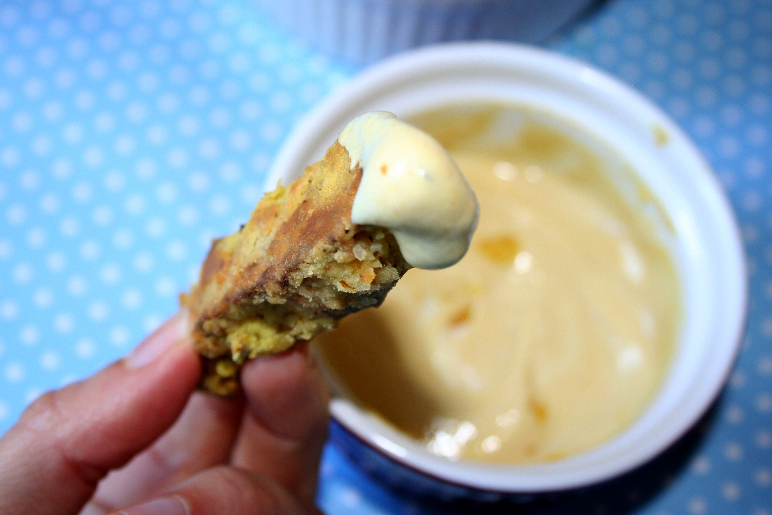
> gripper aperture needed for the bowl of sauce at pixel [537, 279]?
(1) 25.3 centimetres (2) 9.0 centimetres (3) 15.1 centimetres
(2)
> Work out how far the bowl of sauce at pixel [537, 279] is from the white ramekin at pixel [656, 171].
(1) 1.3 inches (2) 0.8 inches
(1)
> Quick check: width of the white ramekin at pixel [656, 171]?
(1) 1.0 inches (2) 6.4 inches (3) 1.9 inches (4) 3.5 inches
(4)
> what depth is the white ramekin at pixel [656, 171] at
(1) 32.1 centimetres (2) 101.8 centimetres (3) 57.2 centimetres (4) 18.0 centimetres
(4)
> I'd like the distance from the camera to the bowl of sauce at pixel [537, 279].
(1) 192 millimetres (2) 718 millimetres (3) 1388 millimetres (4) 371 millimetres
(1)
